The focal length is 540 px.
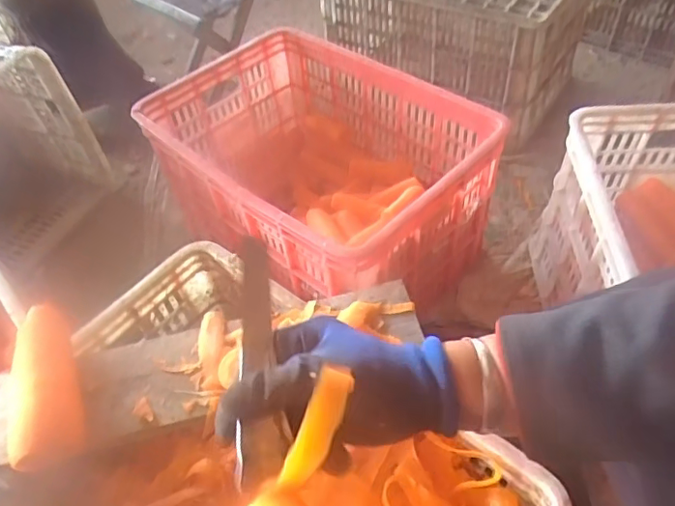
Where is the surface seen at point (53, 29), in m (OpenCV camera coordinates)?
(-0.617, -0.487, 1.173)

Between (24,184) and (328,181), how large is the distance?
2.224 feet

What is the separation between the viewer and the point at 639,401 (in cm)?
30.1

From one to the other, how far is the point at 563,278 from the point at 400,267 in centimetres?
26.4

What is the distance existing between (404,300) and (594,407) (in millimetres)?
276

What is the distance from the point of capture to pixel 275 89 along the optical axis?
3.484 ft

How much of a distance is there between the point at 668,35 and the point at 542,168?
0.47 meters

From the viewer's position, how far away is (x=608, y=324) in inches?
12.63

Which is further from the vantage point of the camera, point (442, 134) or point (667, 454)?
point (442, 134)

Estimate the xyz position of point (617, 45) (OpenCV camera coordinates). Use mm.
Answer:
(680, -504, 1310)

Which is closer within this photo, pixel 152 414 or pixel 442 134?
pixel 152 414

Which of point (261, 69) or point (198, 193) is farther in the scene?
point (261, 69)

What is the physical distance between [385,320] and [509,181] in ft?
2.17

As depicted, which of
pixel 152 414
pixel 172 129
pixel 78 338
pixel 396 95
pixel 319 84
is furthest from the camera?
pixel 319 84

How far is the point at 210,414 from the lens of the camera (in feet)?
1.70

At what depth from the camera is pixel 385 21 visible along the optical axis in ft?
3.67

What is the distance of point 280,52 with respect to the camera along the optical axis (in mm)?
1020

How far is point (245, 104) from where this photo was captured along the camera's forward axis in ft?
3.29

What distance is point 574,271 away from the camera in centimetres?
77.0

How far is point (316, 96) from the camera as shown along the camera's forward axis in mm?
1053

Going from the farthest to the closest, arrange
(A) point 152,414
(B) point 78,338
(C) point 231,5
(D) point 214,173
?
(C) point 231,5 > (D) point 214,173 > (B) point 78,338 > (A) point 152,414

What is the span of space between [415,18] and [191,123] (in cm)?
53.6

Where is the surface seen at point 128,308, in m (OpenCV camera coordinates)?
(-0.247, 0.066, 0.636)
